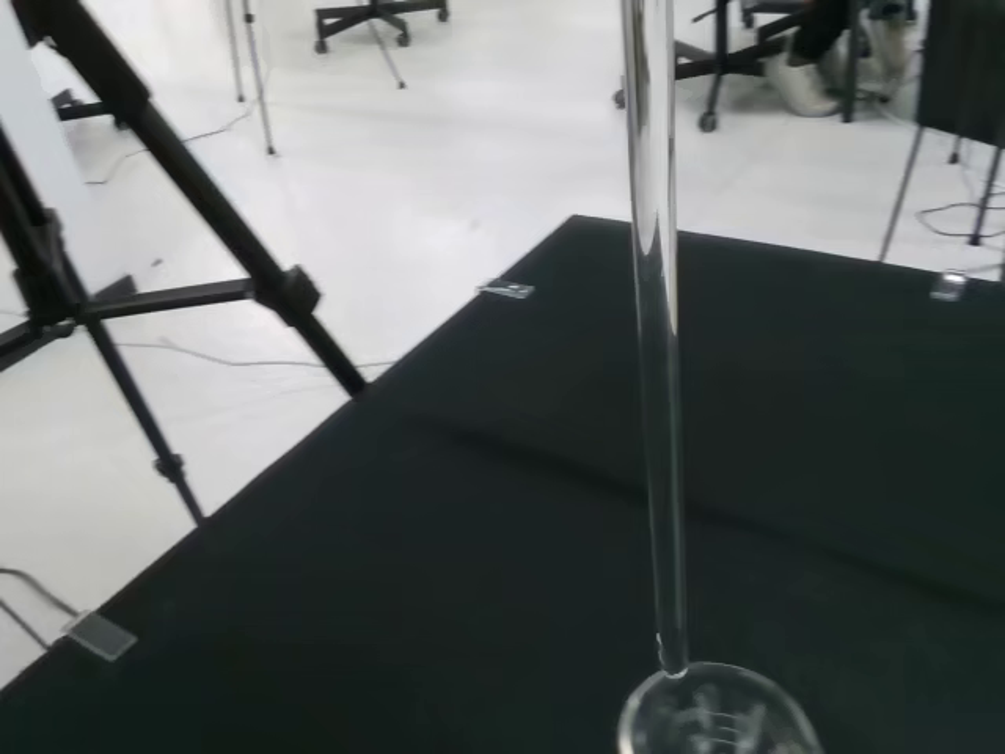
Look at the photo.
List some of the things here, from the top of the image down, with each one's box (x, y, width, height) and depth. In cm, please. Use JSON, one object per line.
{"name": "black tripod", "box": [0, 0, 366, 523], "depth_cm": 72.4}
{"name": "black office chair", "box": [614, 0, 192, 134], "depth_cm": 316.4}

